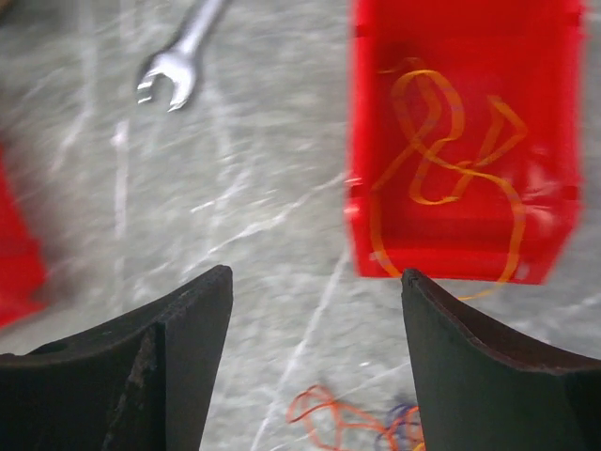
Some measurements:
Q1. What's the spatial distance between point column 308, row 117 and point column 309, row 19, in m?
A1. 0.075 metres.

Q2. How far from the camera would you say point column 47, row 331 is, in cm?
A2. 37.6 centimetres.

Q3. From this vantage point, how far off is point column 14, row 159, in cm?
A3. 37.8 centimetres.

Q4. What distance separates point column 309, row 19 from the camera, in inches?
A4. 12.1 inches.

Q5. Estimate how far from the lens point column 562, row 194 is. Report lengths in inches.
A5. 7.9 inches.

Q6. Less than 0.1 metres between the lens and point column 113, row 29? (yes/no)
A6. No.

